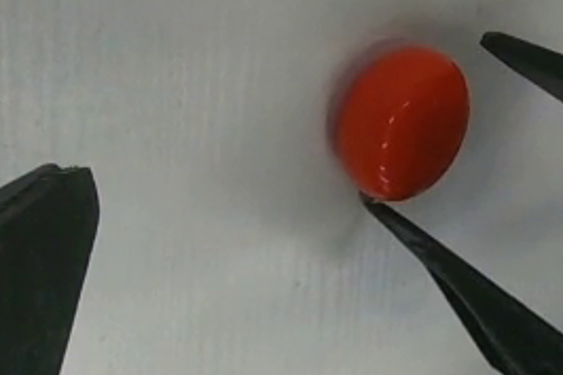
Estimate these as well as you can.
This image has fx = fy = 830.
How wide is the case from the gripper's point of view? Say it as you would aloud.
five centimetres
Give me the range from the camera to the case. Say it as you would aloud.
twenty-five centimetres
